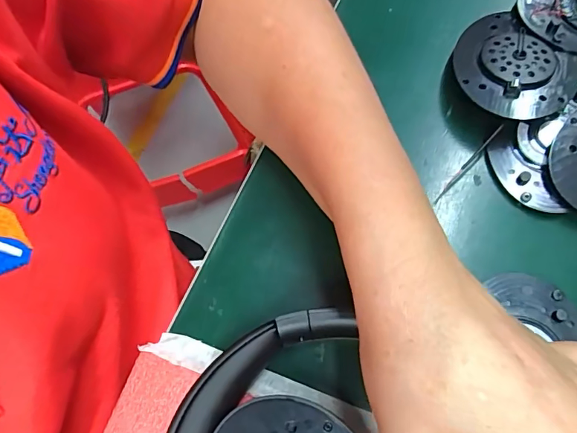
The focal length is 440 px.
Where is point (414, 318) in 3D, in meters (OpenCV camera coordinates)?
(0.042, 0.033, 0.139)

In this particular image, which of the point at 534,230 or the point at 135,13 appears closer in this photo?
the point at 135,13

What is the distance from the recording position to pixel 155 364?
0.22 m

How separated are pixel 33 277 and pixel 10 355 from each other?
34 mm

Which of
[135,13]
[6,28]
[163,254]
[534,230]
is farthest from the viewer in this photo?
[163,254]

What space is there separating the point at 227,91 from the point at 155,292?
5.46 inches

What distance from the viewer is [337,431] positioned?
0.594 feet

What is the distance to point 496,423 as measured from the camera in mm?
125

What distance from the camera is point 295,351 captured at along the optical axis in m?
0.23

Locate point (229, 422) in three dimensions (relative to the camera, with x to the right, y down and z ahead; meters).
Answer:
(-0.025, 0.089, 0.186)

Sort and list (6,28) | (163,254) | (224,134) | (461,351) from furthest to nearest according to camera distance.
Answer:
(224,134)
(163,254)
(6,28)
(461,351)

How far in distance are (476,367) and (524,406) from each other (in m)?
0.02

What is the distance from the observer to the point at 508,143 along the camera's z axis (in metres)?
0.24

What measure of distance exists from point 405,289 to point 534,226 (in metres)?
0.13

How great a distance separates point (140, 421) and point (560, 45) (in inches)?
12.14

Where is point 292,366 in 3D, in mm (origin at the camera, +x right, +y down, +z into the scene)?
(3, 80, 228)

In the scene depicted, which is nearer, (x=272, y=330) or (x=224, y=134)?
(x=272, y=330)

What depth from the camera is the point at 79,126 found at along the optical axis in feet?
0.70

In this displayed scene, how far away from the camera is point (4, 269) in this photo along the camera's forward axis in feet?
0.57

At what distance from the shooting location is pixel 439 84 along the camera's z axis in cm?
26.4

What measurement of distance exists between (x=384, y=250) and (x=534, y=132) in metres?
0.15

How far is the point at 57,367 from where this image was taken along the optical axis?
0.20 m

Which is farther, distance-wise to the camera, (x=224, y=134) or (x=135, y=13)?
(x=224, y=134)
